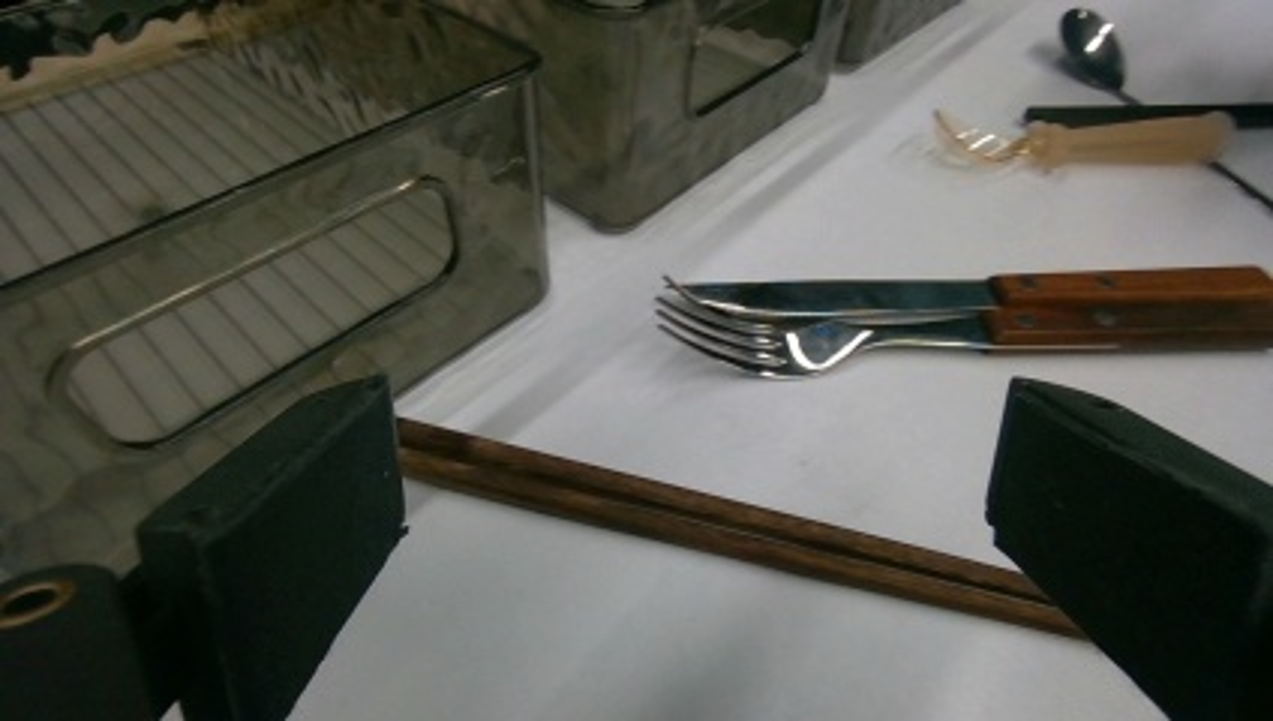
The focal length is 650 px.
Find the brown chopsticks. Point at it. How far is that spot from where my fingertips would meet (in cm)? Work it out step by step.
Where the fingertips would meet: pixel (691, 403), depth ~ 11.4 cm
Brown chopsticks: pixel (722, 527), depth ~ 16.2 cm
Ahead = object depth - fingertip depth = 16.2 - 11.4 = 4.8 cm
Right of the fingertips ~ 1.2 cm
Down from the fingertips ~ 3.4 cm
Total distance = sqrt(ahead**2 + right**2 + down**2) = sqrt(4.8**2 + 1.2**2 + 3.4**2) = 6.0 cm
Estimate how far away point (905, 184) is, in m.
0.262
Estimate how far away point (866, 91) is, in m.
0.310
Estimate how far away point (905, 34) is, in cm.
34.8
